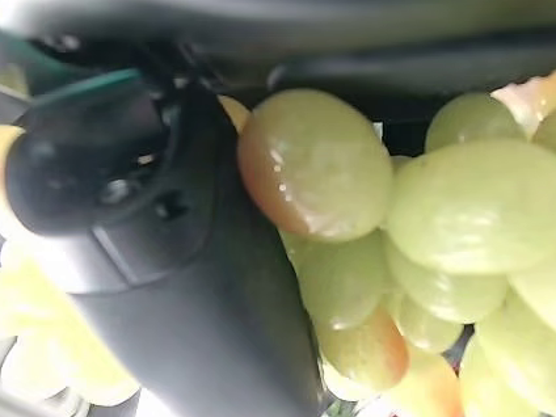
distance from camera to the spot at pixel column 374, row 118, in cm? Around 7.6 centimeters.
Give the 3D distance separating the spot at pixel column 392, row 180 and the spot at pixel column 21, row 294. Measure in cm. Around 9.2 centimeters.
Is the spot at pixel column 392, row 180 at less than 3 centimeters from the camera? No.
